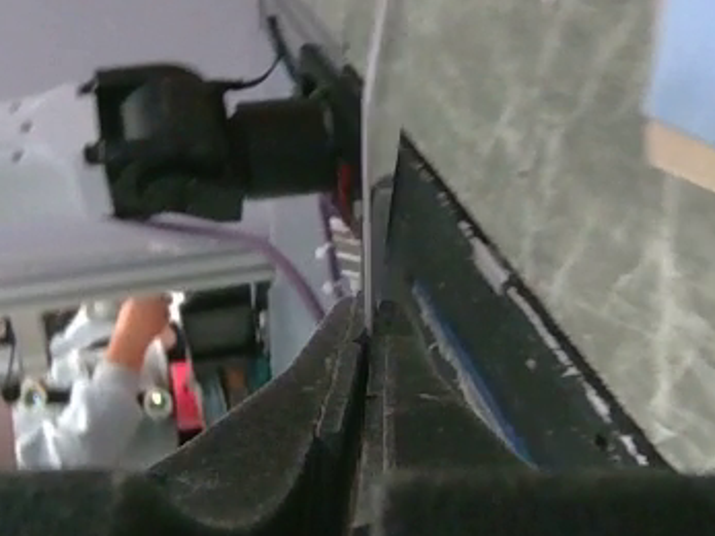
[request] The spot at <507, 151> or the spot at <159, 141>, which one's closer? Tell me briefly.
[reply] I'd say the spot at <507, 151>.
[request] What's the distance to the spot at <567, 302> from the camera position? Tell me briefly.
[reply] Close to 12.2 inches.
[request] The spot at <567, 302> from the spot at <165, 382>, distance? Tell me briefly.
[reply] Around 53.2 inches.
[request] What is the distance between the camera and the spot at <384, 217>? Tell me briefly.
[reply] Roughly 20.2 inches.
